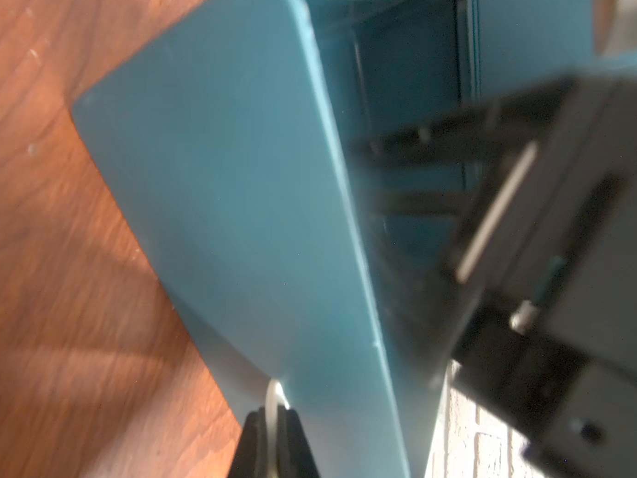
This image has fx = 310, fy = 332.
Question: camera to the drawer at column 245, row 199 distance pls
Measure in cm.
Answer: approximately 6.2 centimeters

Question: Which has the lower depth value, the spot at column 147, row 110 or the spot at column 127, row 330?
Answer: the spot at column 147, row 110

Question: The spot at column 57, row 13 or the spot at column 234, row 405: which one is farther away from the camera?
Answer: the spot at column 234, row 405

